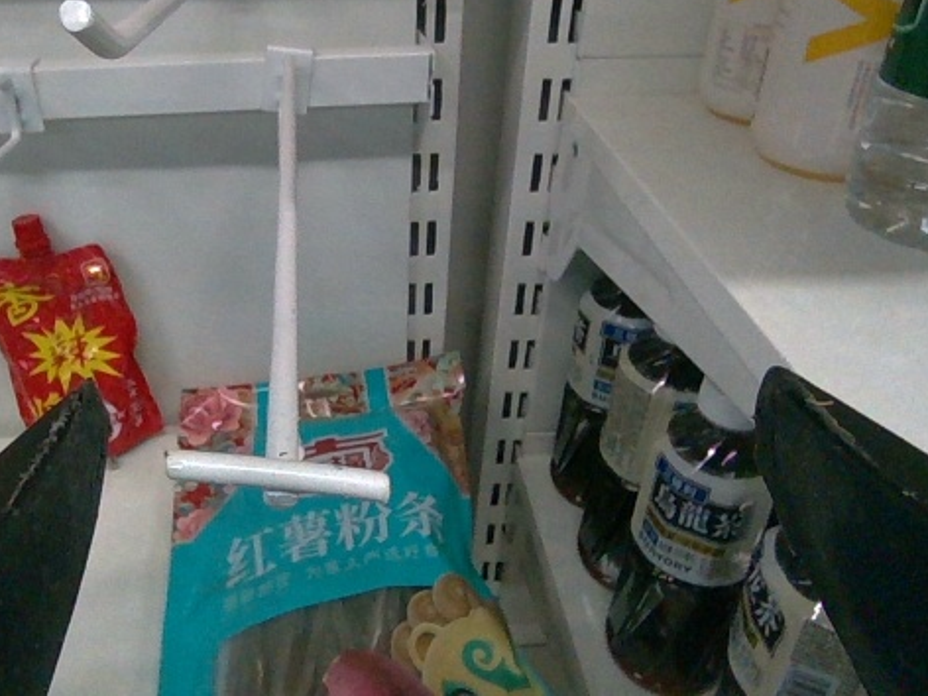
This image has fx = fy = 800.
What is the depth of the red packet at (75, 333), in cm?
50.9
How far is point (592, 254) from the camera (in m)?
0.44
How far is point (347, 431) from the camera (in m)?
0.52
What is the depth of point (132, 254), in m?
0.50
